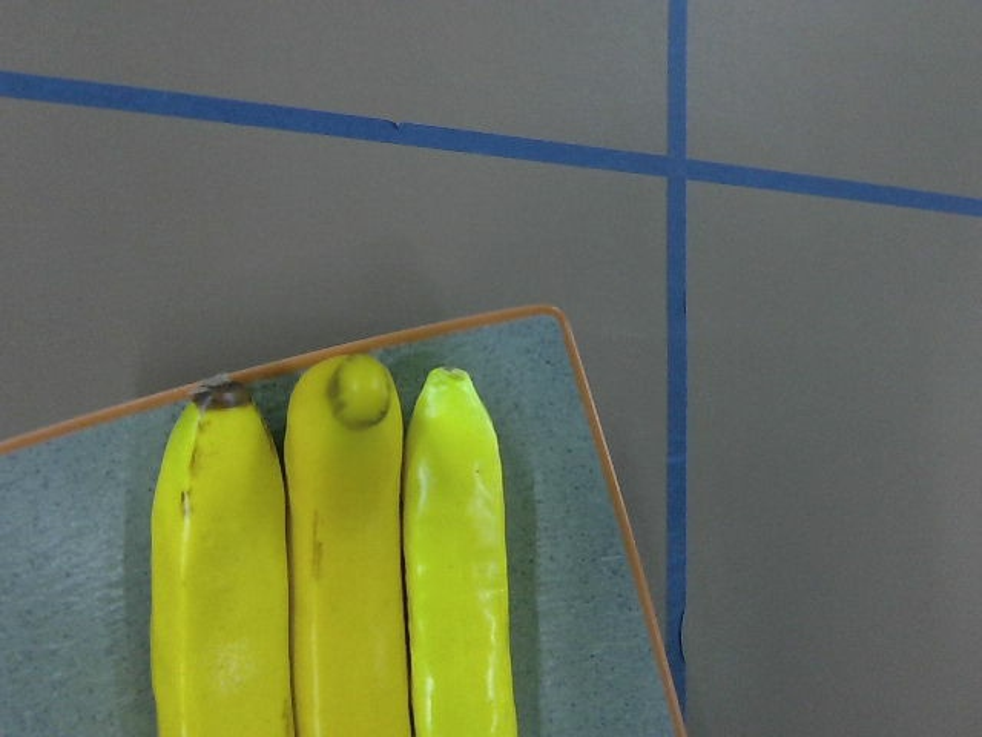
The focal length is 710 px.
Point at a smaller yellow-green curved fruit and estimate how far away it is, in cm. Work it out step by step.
Location: (451, 476)
Edges: (405, 556), (505, 551)
Size in the image = sqrt((505 - 405)^2 + (556 - 551)^2) = 100 px
Real size: about 3.3 cm
Distance from the camera = focal length * real size / size in the image = 710 * 3.3 / 100 = 23.4 cm
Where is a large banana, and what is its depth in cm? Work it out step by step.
Location: (220, 621)
Edges: (153, 563), (286, 558)
Size in the image = sqrt((286 - 153)^2 + (563 - 558)^2) = 133 px
Real size: about 3.8 cm
Distance from the camera = focal length * real size / size in the image = 710 * 3.8 / 133 = 20.3 cm
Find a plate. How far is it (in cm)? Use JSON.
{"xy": [80, 476], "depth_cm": 22.5}
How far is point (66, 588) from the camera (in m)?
0.222
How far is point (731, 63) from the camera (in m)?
0.362
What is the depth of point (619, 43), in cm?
34.6
